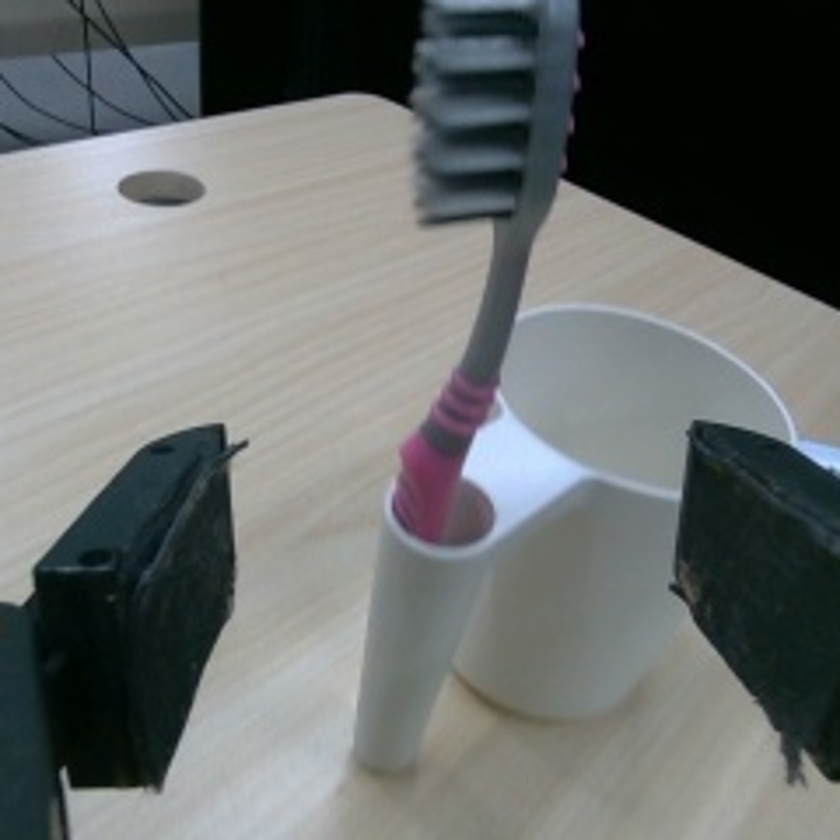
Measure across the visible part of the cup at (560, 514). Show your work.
True span ≈ 14.1 cm
Edge pixels: (402, 767), (677, 328)
Apparent span = √((677 - 402)² + (767 - 328)²) = 518 px
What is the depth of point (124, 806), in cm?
18.6
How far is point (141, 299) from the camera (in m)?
0.355
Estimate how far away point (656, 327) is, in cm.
21.4
